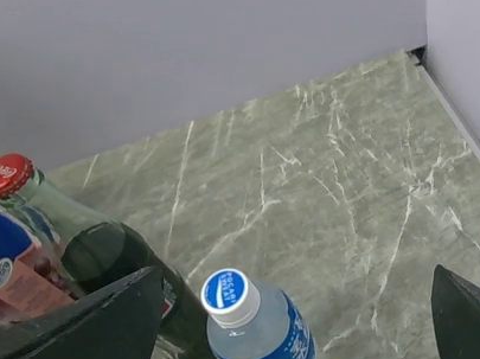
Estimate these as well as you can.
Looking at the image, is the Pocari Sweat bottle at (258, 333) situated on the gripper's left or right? Left
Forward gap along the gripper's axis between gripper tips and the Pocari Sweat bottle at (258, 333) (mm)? 48 mm
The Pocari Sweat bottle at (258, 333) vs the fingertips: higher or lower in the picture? Lower
